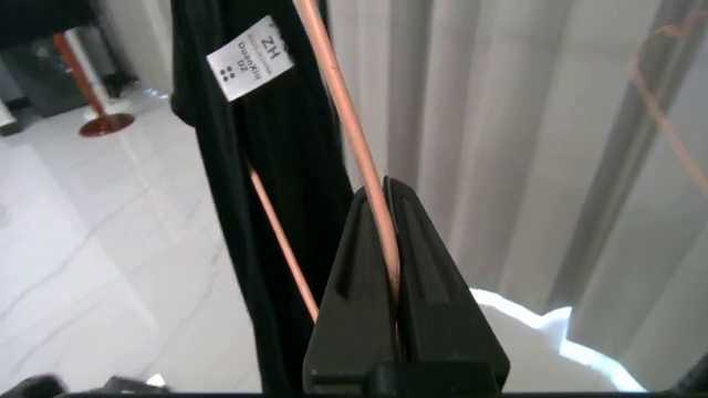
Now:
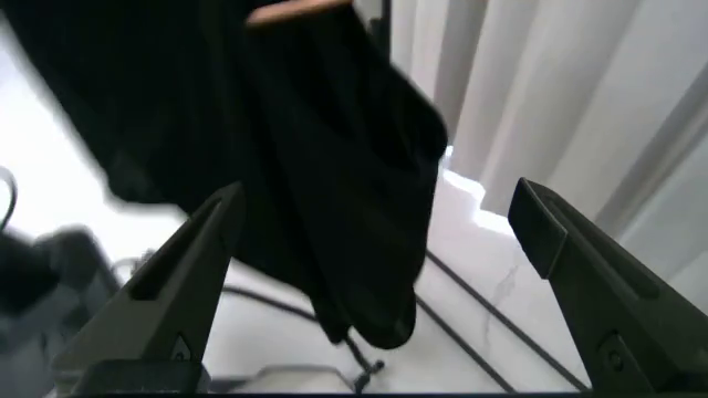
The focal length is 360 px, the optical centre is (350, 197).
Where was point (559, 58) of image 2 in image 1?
[492, 150]
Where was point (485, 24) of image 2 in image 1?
[425, 126]
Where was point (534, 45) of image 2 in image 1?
[470, 141]
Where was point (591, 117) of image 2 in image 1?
[529, 198]
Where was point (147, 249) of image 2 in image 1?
[110, 373]
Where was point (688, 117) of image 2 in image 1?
[605, 193]
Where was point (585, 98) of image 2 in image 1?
[521, 182]
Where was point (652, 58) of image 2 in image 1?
[564, 148]
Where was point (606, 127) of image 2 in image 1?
[544, 205]
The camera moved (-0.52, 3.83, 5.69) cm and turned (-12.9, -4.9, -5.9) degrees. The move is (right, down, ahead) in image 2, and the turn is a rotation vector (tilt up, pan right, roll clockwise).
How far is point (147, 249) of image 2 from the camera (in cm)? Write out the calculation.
In image 1: (110, 373)
Lens distortion: small
Without the rotation = (110, 373) rotated by (12.9, 4.9, 5.9) degrees = (156, 255)
Shift in x = 156 − 147 = 9 px, too small to triangulate
Estimated depth ≈ 121.9 cm
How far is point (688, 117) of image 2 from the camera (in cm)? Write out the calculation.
In image 1: (605, 193)
Lens distortion: too large to triangulate
Estimated depth ≈ 75.7 cm
